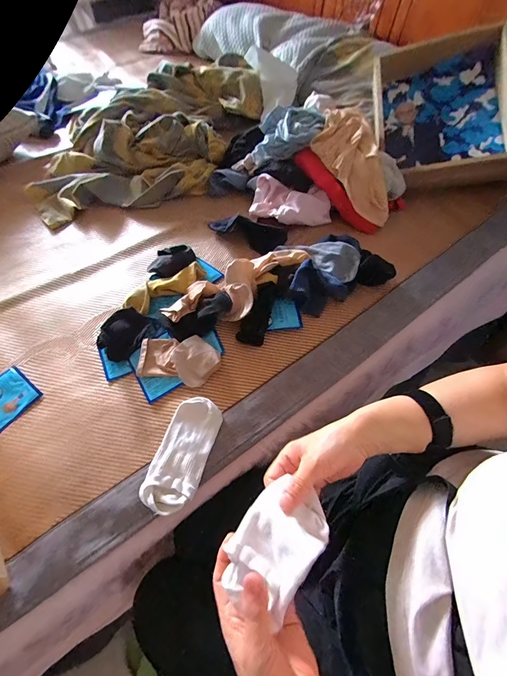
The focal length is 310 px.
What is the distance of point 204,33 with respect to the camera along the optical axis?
1203mm

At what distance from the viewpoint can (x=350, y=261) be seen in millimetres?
602

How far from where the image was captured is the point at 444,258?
0.67 meters

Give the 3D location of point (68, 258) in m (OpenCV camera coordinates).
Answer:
(-0.407, -0.175, 0.691)

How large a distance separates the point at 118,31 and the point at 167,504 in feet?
7.18

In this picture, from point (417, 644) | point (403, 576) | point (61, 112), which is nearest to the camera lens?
point (417, 644)

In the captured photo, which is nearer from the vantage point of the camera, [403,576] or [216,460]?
[403,576]

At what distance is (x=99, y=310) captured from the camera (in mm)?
615

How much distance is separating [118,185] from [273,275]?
504 millimetres

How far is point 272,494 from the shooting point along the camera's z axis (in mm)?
334

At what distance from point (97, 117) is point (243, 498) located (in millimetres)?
959

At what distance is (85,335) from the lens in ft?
1.92

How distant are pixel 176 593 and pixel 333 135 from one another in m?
0.90

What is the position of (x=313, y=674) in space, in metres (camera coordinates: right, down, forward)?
(0.052, 0.291, 0.271)

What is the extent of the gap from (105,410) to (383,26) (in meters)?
1.56

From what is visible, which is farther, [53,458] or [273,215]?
[273,215]

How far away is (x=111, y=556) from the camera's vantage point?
0.43 meters

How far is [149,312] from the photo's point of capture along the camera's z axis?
0.59 metres

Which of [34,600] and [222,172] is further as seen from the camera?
[222,172]

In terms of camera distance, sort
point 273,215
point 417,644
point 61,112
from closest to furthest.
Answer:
point 417,644
point 273,215
point 61,112

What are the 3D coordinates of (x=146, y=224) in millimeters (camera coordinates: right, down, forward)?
(-261, -279, 771)

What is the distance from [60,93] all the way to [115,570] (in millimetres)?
1417

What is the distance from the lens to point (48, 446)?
18.60 inches
